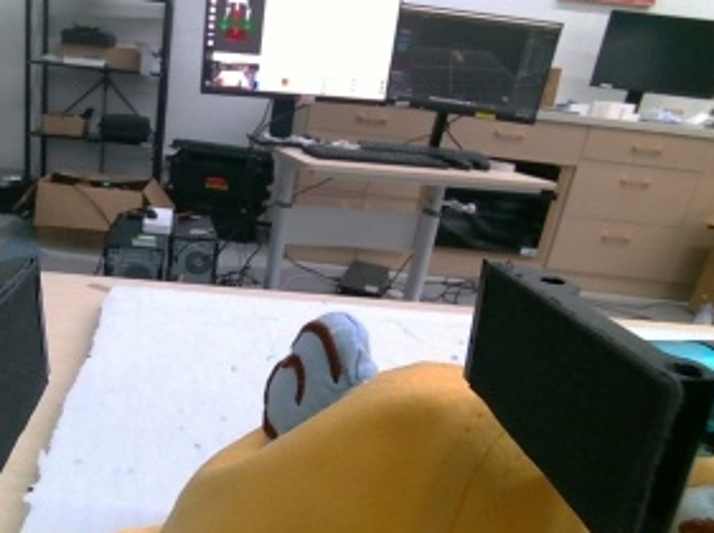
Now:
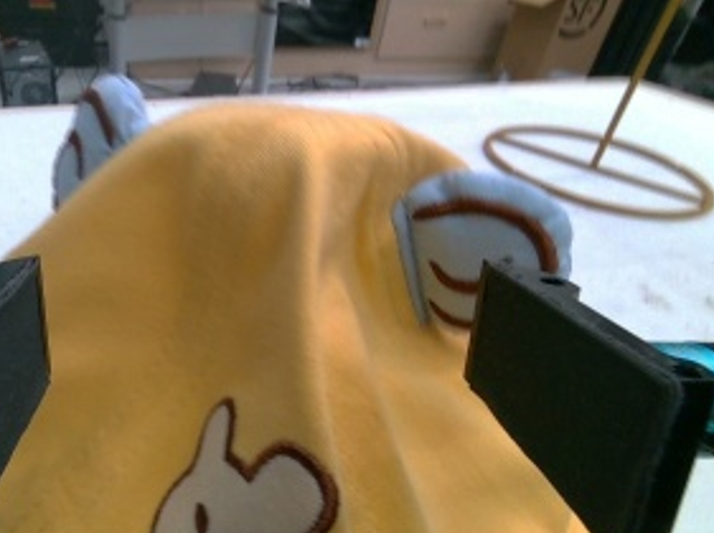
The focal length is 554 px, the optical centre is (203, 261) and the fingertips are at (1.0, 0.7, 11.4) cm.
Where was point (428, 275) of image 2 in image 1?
out of view
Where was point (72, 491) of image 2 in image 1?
out of view
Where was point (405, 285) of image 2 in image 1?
out of view
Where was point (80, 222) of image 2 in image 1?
[305, 456]
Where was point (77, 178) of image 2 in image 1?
[295, 404]
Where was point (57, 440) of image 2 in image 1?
out of view
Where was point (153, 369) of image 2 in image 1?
out of view
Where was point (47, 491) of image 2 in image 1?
out of view
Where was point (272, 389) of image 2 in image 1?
out of view
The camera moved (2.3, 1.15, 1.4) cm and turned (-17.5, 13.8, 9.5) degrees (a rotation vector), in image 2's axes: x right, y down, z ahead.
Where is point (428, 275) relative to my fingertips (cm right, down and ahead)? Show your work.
Match in image 1: out of view, so can't triangulate
Depth by eye ≈ 12.9 cm
Right of the camera = (x - centre x) · depth / focal length = (428 - 203) · 12.9 / 554 = 5.2 cm
Down from the camera = (y - centre y) · depth / focal length = (275 - 261) · 12.9 / 554 = 0.3 cm
Offset = (right, down, depth) - fingertips = (5.2, 0.3, 12.9) - (1.0, 0.7, 11.4) = (4.2, -0.4, 1.5) cm
Between the fingers? no
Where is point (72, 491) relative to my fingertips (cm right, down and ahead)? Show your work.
Match in image 1: out of view, so can't triangulate
Depth by eye ≈ 13.6 cm
Right of the camera = (x - centre x) · depth / focal length = (72 - 203) · 13.6 / 554 = -3.2 cm
Down from the camera = (y - centre y) · depth / focal length = (491 - 261) · 13.6 / 554 = 5.6 cm
Offset = (right, down, depth) - fingertips = (-3.2, 5.6, 13.6) - (1.0, 0.7, 11.4) = (-4.2, 4.9, 2.2) cm
Between the fingers? no
